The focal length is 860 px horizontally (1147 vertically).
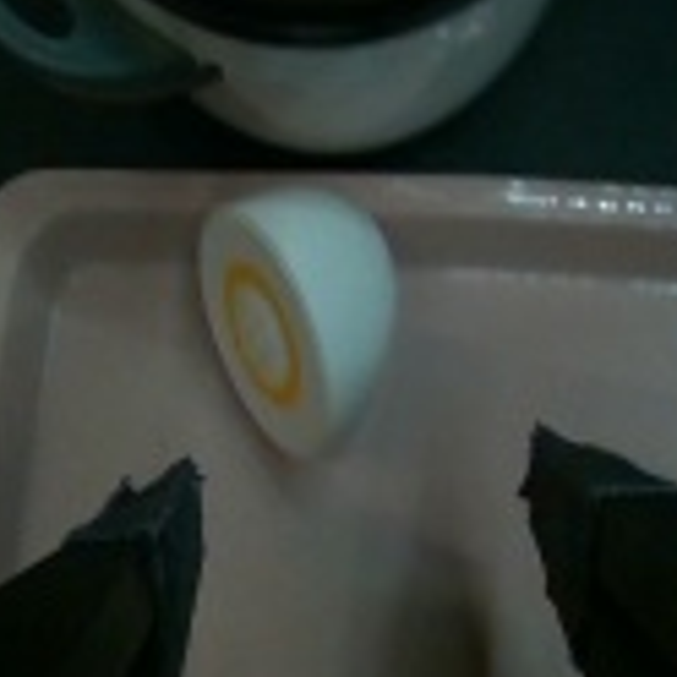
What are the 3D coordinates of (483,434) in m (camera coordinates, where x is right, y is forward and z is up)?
(0.031, 0.182, -0.015)

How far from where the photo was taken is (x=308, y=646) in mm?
174

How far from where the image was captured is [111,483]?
18.2 cm

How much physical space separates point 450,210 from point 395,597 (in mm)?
61

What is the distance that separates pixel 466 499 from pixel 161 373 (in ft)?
0.224

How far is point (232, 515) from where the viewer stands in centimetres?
17.9

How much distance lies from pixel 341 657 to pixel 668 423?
0.079 m

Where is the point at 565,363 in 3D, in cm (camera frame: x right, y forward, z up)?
(4.8, 18.4, -0.4)

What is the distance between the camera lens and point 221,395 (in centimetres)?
18.4

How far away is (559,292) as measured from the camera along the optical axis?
0.187 metres

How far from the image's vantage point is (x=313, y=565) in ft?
0.582

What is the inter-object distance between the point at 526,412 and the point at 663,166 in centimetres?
5.1

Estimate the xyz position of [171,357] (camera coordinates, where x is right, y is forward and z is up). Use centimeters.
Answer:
(-3.6, 18.6, -0.3)

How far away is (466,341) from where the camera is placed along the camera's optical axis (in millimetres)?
186

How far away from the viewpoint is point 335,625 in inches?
6.88

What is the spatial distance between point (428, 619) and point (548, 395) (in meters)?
0.044

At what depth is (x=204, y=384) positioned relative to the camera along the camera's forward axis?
0.185 metres
